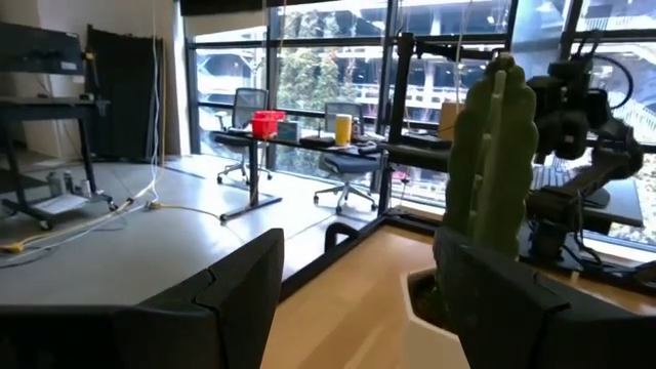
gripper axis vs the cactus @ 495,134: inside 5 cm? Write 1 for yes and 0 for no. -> 0
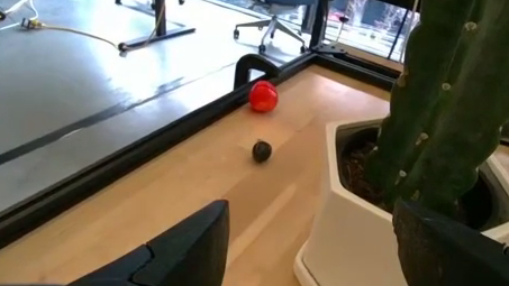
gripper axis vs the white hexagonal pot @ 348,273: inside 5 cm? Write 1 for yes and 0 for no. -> 0
